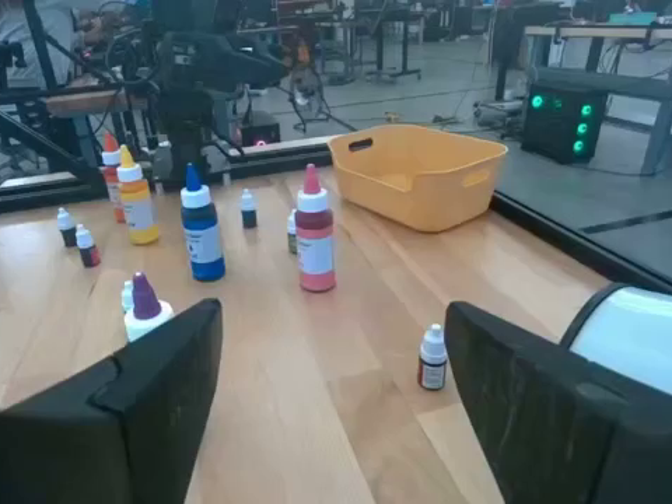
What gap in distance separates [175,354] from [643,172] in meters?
3.393

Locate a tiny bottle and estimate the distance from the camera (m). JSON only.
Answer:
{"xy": [433, 356], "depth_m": 0.305}

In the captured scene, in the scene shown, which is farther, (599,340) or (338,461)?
(338,461)

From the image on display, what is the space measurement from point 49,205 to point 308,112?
9.364ft

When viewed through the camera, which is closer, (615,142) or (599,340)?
(599,340)

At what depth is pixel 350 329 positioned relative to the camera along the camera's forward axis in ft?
1.226

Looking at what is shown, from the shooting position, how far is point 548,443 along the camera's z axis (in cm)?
7.5

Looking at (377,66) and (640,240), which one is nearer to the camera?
(640,240)

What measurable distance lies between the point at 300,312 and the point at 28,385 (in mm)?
219

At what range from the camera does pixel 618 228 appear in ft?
7.424

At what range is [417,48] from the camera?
3949 millimetres

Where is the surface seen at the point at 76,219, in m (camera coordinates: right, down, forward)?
(-0.363, -0.046, 0.601)

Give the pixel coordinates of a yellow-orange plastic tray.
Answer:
[419,167]

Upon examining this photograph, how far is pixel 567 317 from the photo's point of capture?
1.252 feet

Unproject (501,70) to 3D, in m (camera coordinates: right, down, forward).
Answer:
(1.272, -1.402, 3.626)

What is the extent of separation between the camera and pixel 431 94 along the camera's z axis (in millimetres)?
3758

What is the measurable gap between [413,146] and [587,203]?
222.1 cm

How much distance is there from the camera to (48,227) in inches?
22.86

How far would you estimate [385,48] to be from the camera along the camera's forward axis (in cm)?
388.5
